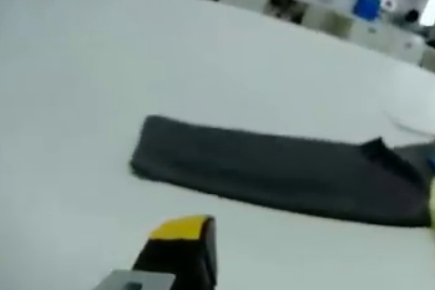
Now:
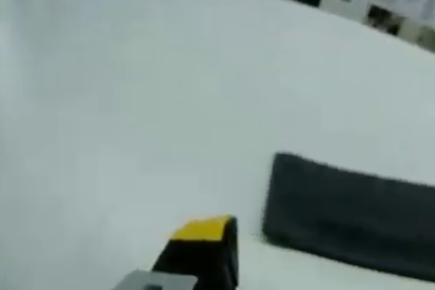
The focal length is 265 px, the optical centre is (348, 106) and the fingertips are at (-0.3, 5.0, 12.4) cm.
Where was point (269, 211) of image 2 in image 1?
[138, 155]
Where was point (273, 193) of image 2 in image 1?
[142, 143]
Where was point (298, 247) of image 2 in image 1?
[158, 179]
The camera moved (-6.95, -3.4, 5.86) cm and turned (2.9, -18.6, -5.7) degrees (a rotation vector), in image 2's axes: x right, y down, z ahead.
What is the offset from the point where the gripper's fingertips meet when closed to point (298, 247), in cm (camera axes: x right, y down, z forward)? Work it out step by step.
Match in image 1: (158, 179)
Lens distortion: significant, but it mostly cancels in the depth
Corrected for the turn = (158, 179) rotated by (-2.9, 18.6, 5.7) degrees = (260, 168)
Parallax in y = 168 − 247 = -79 px
Pixels from centre = 168 − 106 = 62 px
Depth = (focal length × move down − pixels from centre × move ahead) ÷ parallax = (265 × (-3.4) − 62 × 5.86) ÷ (-79) = (-901 − 363.32) ÷ (-79) = -1264.32 ÷ (-79) = 16.0 cm
Right of the camera ≈ -3.4 cm
Down from the camera ≈ 9.6 cm
From the fingertips = (right, down, depth) − fingertips = (-3.4, 9.6, 16.0) − (-0.3, 5.0, 12.4) = (-3.1, 4.6, 3.6) cm
Would closing now pinch that exact spot? no
